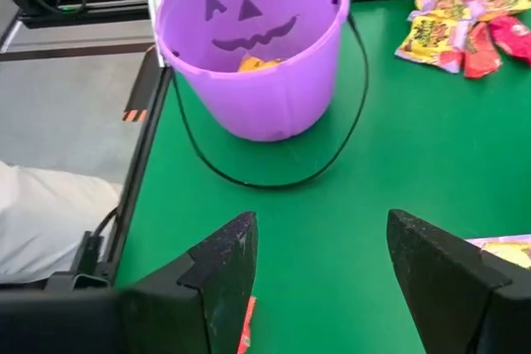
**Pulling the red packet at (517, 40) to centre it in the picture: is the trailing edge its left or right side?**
right

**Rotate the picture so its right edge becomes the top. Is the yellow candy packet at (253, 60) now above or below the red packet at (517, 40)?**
below

